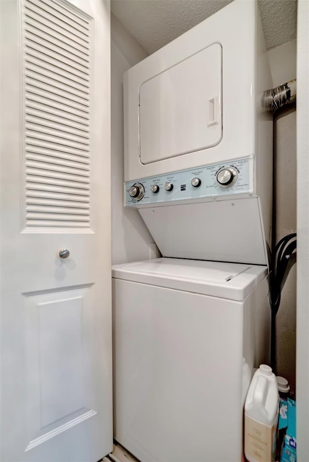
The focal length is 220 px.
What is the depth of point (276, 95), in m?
1.479
